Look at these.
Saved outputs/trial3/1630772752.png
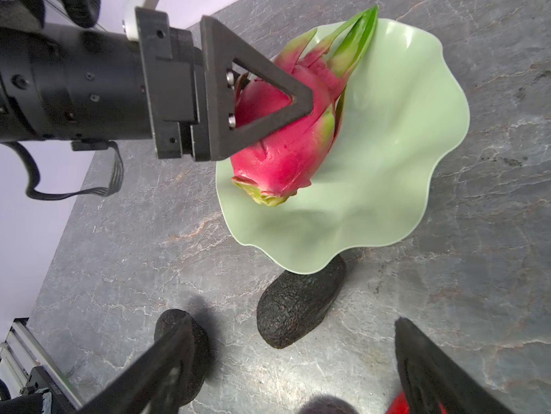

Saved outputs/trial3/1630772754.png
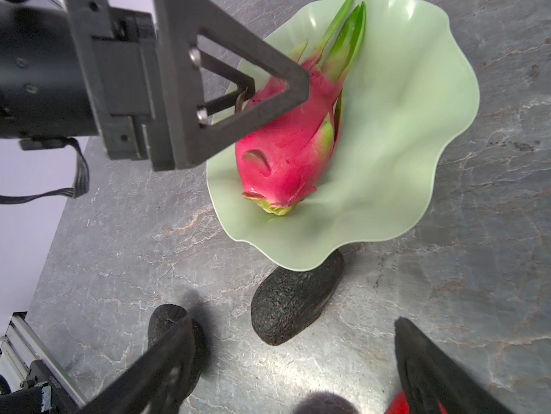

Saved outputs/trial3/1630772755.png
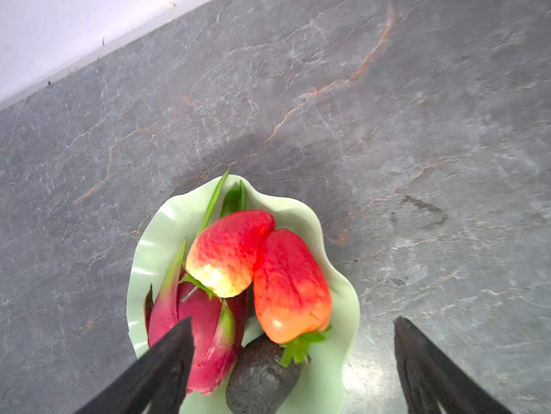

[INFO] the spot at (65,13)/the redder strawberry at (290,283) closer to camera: The redder strawberry at (290,283)
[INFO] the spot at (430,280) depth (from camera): 8 inches
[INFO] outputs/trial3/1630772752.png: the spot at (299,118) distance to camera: 7 inches
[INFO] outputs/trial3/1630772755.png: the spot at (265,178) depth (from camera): 11 inches
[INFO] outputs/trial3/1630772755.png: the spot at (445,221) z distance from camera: 8 inches
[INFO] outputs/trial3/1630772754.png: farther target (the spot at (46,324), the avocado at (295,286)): The spot at (46,324)
